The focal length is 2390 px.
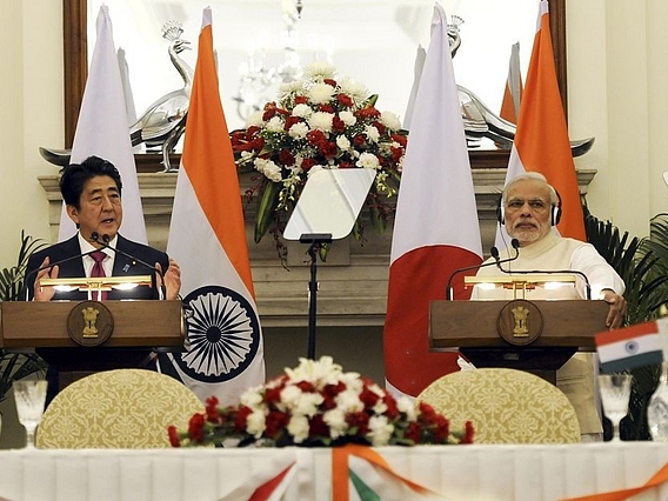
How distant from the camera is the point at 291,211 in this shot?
1004 centimetres

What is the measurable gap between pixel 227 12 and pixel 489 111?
1.32 metres

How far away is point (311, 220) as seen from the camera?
27.2ft

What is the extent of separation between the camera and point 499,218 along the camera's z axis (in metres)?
8.31

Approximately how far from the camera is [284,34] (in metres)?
11.1

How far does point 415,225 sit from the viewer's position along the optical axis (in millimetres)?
9543

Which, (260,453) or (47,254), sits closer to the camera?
(260,453)

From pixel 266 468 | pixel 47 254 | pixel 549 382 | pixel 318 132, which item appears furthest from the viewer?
pixel 318 132

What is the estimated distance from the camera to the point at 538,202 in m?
8.31

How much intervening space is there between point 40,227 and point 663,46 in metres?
2.91

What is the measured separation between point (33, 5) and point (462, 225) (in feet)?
7.67

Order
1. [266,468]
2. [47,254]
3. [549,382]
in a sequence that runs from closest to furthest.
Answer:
1. [266,468]
2. [549,382]
3. [47,254]

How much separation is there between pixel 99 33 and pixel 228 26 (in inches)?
54.1

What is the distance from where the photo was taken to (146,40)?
36.0 feet

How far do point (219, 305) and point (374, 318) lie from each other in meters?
1.14

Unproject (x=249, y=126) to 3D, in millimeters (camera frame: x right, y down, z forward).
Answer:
(-360, -531, 10212)

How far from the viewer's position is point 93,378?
6.33 metres

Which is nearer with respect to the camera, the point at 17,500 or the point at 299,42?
the point at 17,500

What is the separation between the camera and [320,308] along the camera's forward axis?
10250 mm

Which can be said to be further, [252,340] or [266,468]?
[252,340]

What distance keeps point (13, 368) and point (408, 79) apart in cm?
229

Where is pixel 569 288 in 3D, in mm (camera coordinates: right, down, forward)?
(769, 125, 7785)

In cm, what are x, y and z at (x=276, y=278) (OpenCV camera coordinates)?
(-25, 12, 1030)
